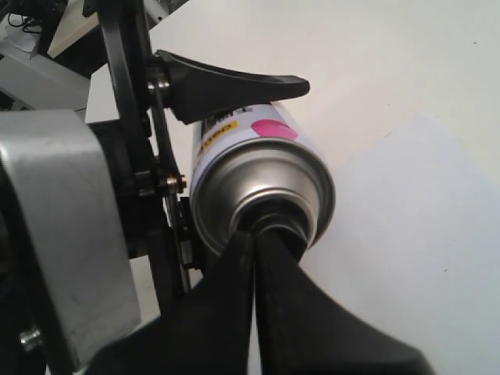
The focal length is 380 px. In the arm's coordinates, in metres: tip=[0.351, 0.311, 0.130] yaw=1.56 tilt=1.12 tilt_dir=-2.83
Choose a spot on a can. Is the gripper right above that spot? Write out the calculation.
Can: at (261, 175)
Where the gripper would land: (387, 370)
Offset right in the image ≈ 0.000 m
Offset up in the image ≈ 0.045 m
Image right, in the arm's axes = (cos(yaw), sin(yaw)) = (cos(1.56), sin(1.56)) = (0.011, 1.000)
Image up, in the arm's axes = (-sin(yaw), cos(yaw)) = (-1.000, 0.011)
Move = offset right × image right + offset up × image up = 0.000 × (0.011, 1.000) + 0.045 × (-1.000, 0.011) = (-0.045, 0.000) m
New position = tip + move = (0.351, 0.311) + (-0.045, 0.000) = (0.306, 0.311) m
Length of the move = √((-0.045)² + 0.000²) = 0.045 m
Lined up (within 0.02 m)? 0.045 ≥ 0.02, so no
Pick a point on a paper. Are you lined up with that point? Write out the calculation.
Paper: at (407, 255)
Where the gripper would land: (387, 370)
Offset right in the image ≈ 0.026 m
Offset up in the image ≈ 0.065 m
Image right, in the arm's axes = (cos(yaw), sin(yaw)) = (cos(1.56), sin(1.56)) = (0.011, 1.000)
Image up, in the arm's axes = (-sin(yaw), cos(yaw)) = (-1.000, 0.011)
Move = offset right × image right + offset up × image up = 0.026 × (0.011, 1.000) + 0.065 × (-1.000, 0.011) = (-0.065, 0.027) m
New position = tip + move = (0.351, 0.311) + (-0.065, 0.027) = (0.286, 0.338) m
Length of the move = √((-0.065)² + 0.027²) = 0.070 m
Lined up (within 0.02 m)? 0.070 ≥ 0.02, so no
